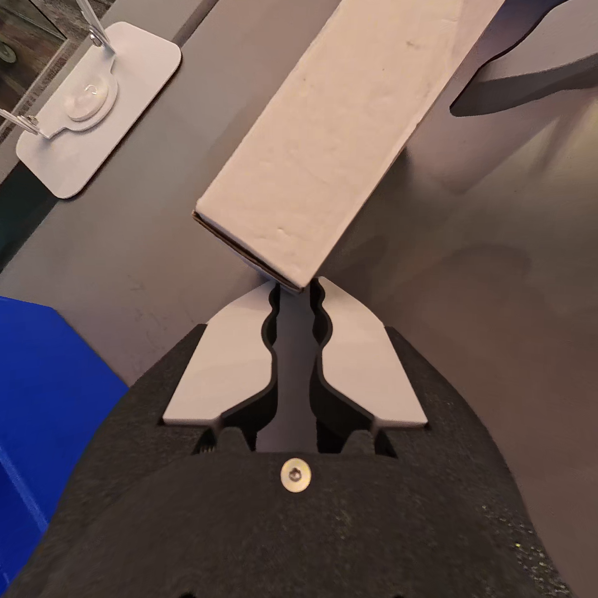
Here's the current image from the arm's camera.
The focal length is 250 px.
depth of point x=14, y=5 202.3 cm.
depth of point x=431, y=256 18.1 cm.
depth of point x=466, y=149 19.0 cm.
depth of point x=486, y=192 18.0 cm.
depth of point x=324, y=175 9.4 cm.
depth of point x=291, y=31 25.7 cm.
